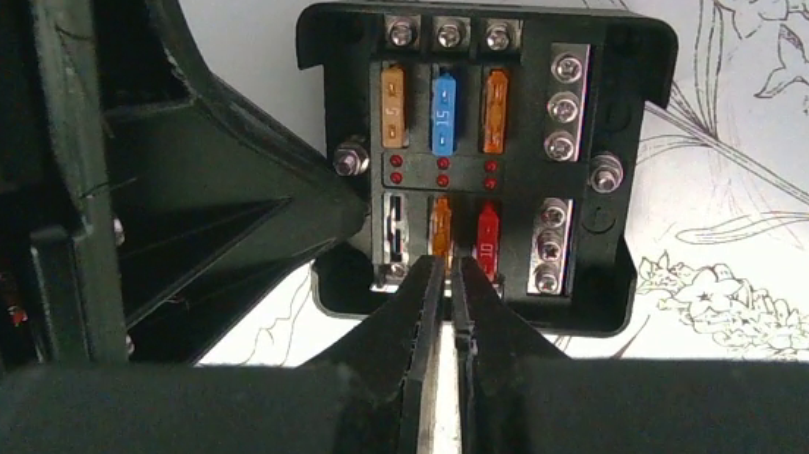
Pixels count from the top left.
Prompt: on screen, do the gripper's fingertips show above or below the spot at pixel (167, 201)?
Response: below

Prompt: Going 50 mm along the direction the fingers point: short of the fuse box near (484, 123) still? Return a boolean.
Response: false

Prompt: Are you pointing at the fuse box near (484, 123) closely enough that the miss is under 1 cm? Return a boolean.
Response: false

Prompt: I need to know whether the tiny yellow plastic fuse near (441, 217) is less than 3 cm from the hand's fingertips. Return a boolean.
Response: true

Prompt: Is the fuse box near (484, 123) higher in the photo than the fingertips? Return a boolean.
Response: true

